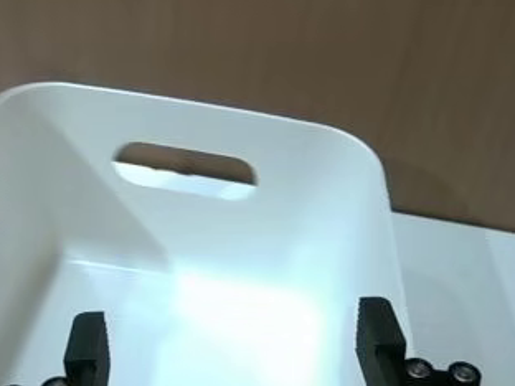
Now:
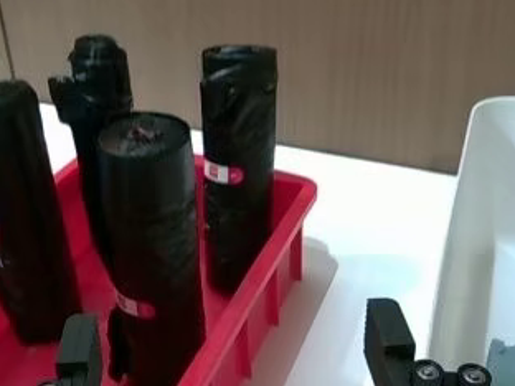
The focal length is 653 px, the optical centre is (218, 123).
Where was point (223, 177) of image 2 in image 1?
out of view
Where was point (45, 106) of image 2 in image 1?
out of view
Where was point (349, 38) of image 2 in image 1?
out of view
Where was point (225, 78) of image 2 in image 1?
out of view
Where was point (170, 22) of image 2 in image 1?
out of view
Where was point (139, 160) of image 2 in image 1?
out of view
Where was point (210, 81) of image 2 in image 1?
out of view
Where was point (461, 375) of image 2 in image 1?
on the gripper
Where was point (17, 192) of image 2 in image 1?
out of view
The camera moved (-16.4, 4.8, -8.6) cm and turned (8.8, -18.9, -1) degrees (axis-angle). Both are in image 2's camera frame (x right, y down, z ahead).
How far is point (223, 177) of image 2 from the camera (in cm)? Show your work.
In image 1: out of view, so can't triangulate
Depth ≈ 40.0 cm
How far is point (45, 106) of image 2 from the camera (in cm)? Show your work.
In image 1: out of view, so can't triangulate
Depth ≈ 72.6 cm
